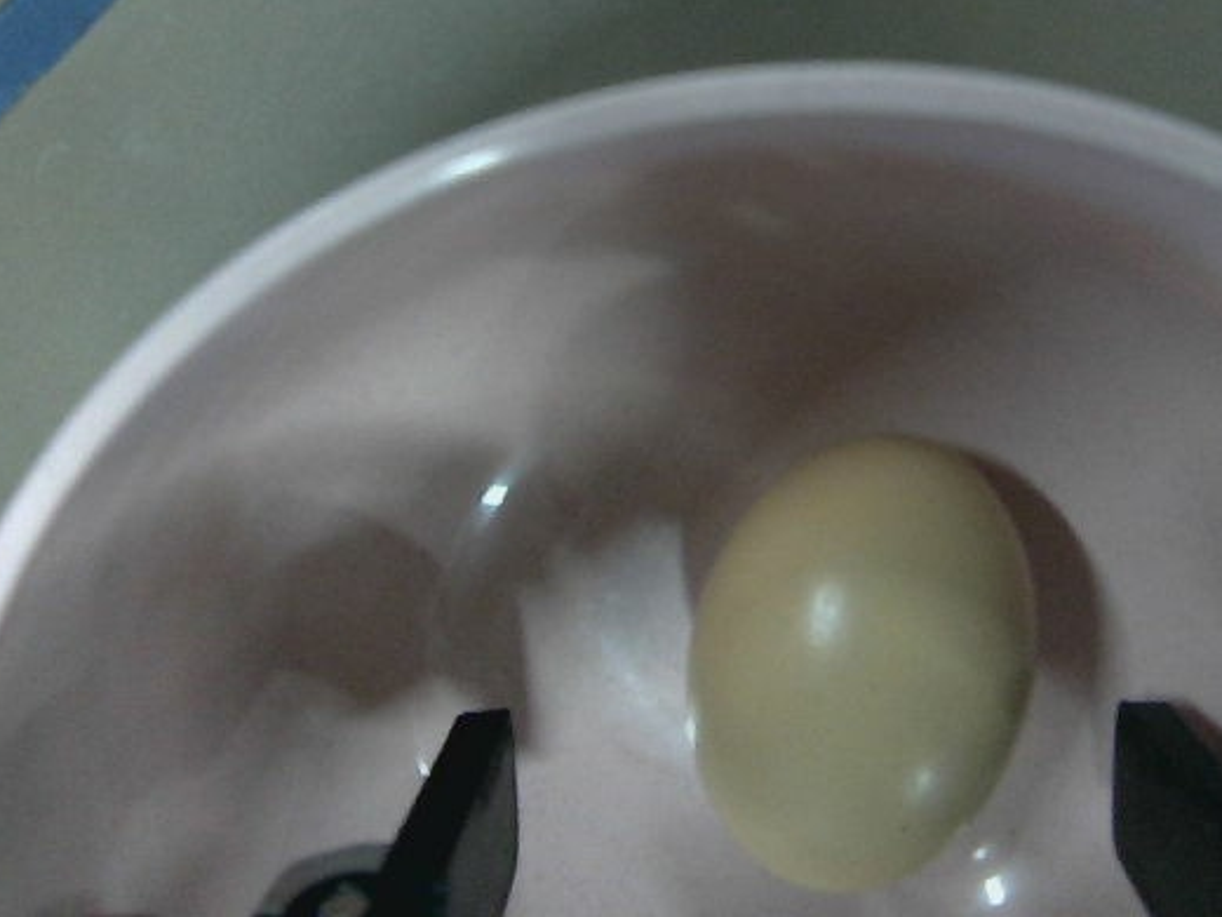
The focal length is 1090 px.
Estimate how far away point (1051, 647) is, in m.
0.155
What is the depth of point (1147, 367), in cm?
14.7
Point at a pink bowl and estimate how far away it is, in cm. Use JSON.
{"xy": [316, 283], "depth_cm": 13.6}
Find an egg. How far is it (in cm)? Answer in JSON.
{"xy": [861, 659], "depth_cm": 12.4}
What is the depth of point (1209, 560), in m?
0.145
